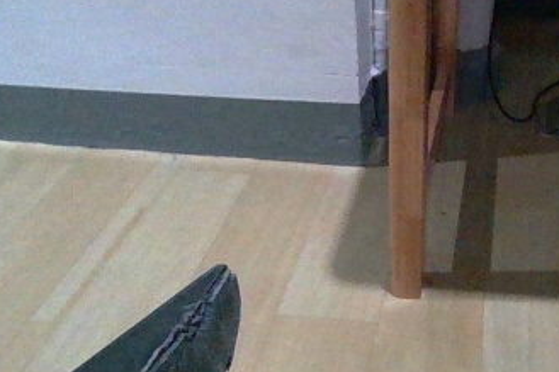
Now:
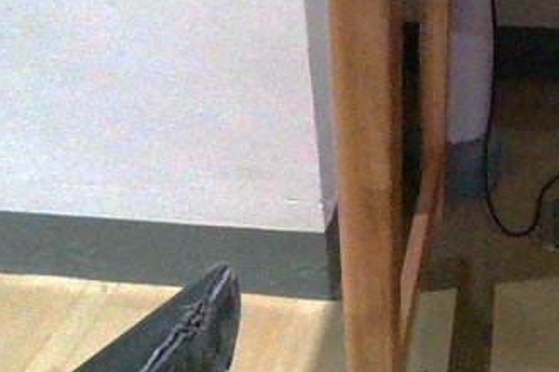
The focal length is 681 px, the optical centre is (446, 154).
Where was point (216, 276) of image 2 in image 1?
on the gripper
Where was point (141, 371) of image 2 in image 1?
on the gripper
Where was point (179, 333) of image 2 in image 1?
on the gripper
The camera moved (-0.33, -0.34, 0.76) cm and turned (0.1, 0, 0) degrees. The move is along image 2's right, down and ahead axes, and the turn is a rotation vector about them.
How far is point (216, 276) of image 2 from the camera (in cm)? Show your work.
In image 1: it moves with the camera, so can't triangulate
Depth by eye ≈ 9.5 cm
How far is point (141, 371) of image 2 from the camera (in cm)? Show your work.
In image 1: it moves with the camera, so can't triangulate
Depth by eye ≈ 7.6 cm
